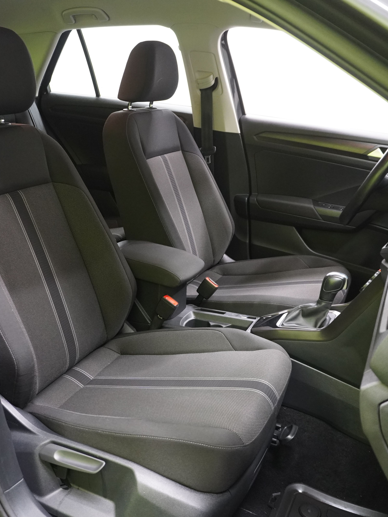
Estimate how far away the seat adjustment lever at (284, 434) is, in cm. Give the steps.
Opposite edges: (272, 434), (296, 434)
Actual size: about 5.0 cm
Apparent size = 296 - 272 = 24 px
Focal length: about 520 px
Distance = focal length * actual size / apparent size = 520 * 5.0 / 24 = 108.3 cm
